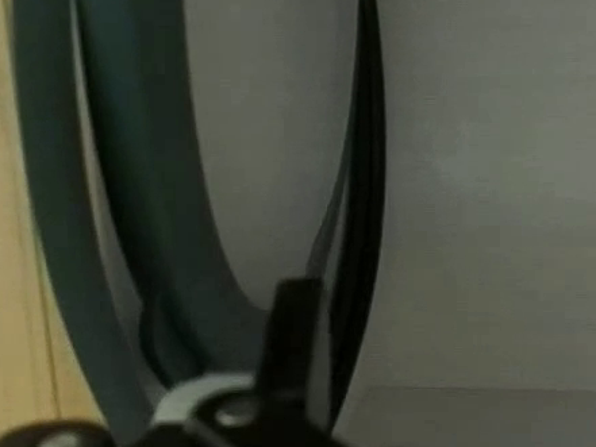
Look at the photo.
What's the range from the camera to the lids located at (x=134, y=66) in centimeters? Leave out the unit.
=> 18.6
From the camera, how far is pixel (x=38, y=24) in centimeters? Leave out the unit.
=> 18.9
Is pixel (x=210, y=411) in excess of 7 centimetres from the lens? Reply YES or NO.
=> YES
